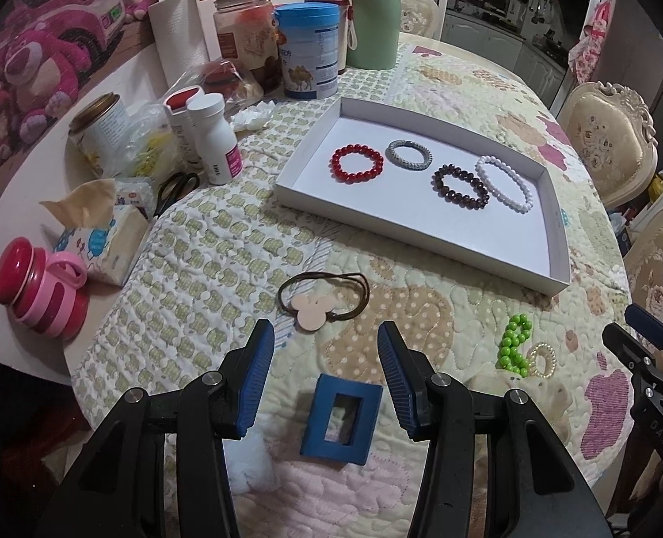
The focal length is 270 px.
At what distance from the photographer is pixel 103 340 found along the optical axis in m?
0.21

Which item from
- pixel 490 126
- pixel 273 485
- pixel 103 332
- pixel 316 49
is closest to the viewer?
pixel 273 485

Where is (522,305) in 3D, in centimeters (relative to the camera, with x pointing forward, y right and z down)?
(23.7, 20.3, 4.0)

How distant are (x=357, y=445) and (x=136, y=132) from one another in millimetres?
409

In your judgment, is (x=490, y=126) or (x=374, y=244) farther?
(x=490, y=126)

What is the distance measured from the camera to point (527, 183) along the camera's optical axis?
32.0 centimetres

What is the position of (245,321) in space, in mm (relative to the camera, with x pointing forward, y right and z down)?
(231, -76, 47)

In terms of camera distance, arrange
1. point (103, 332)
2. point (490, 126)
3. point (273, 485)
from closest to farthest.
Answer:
point (273, 485)
point (103, 332)
point (490, 126)

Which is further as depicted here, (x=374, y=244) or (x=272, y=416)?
(x=374, y=244)

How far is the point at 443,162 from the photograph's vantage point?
0.33 metres

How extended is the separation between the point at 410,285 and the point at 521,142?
0.40m

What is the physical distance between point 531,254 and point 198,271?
376mm

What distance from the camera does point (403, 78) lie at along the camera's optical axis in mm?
462

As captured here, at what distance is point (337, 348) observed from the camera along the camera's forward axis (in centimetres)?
22.2

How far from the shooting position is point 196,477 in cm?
4.2

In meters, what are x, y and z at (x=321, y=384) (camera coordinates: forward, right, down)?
(0.180, -0.007, 0.082)

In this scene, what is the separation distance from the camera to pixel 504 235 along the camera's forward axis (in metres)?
0.27

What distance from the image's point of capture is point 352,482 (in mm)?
169

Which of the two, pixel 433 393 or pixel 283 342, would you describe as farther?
pixel 283 342

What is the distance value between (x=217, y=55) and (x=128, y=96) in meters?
0.19

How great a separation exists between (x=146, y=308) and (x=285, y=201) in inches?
7.38

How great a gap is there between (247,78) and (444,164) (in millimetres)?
333

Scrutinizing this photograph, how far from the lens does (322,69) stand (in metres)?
0.36
